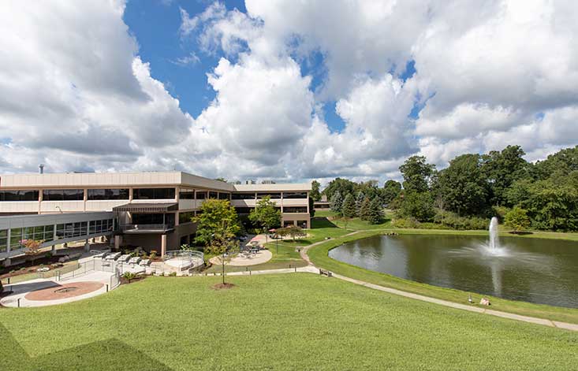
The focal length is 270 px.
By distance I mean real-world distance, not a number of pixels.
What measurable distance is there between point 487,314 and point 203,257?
22.7 m

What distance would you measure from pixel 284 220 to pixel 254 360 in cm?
4581

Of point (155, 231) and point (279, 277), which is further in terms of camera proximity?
point (155, 231)

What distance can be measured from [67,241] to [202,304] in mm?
22096

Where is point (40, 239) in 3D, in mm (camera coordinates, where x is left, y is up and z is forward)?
(23349, -5040, 25031)

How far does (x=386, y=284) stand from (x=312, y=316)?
33.8ft

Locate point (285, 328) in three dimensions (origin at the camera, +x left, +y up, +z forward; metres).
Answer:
(0.13, -6.05, 11.23)

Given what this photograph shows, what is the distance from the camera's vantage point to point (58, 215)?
26.3 metres

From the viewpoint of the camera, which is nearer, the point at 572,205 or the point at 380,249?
the point at 380,249

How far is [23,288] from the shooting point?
17.6 metres

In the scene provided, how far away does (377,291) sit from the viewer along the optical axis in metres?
18.1

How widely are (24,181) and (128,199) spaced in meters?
13.2

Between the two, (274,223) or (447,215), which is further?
(447,215)

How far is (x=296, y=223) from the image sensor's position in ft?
180

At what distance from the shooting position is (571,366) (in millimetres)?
8977

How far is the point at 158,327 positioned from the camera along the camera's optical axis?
11.2 metres

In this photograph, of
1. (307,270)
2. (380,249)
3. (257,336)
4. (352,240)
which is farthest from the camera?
(352,240)

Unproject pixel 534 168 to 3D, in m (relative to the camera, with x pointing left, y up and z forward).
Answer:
(-68.61, 4.63, 74.50)

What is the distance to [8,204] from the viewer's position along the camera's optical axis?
34.1m

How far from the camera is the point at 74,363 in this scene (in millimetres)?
8305

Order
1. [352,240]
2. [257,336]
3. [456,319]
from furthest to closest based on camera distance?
[352,240]
[456,319]
[257,336]

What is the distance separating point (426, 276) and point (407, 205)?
43.5 meters

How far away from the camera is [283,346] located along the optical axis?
9664 millimetres
